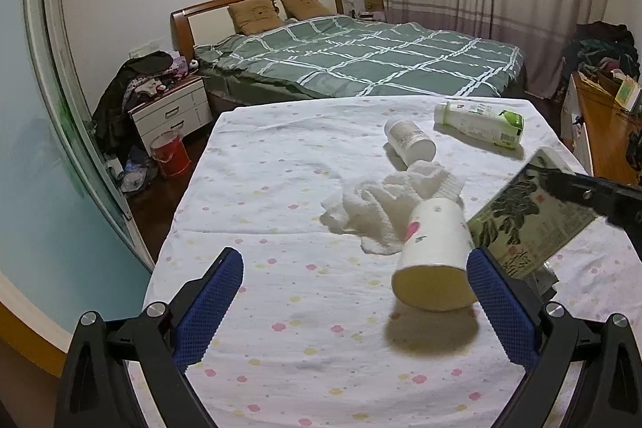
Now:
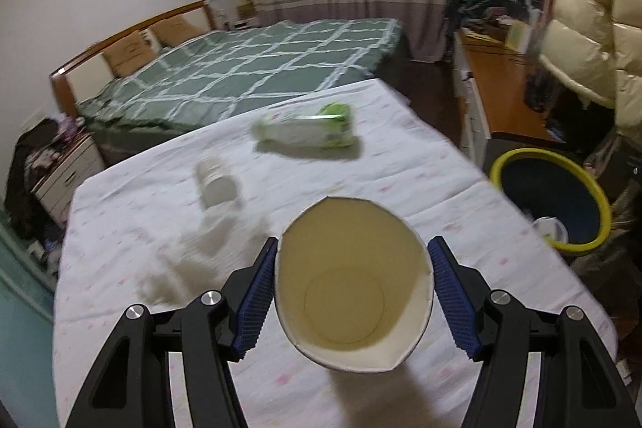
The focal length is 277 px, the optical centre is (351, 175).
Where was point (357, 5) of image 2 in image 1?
[482, 24]
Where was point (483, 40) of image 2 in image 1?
[596, 88]
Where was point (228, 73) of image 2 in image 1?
[362, 57]
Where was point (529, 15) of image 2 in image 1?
[639, 74]
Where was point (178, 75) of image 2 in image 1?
[306, 47]
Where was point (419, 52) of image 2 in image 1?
[532, 85]
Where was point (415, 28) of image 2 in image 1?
[533, 60]
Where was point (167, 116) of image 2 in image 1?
[298, 80]
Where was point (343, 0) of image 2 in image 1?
[469, 16]
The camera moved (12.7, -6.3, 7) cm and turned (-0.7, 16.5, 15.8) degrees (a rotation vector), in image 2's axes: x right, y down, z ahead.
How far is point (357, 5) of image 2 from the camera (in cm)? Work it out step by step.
Match in image 1: (482, 24)
Lens distortion: too large to triangulate
Depth by eye ≈ 265.8 cm
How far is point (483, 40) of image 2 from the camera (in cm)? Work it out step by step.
Match in image 1: (596, 88)
Lens distortion: too large to triangulate
Depth by eye ≈ 159.1 cm
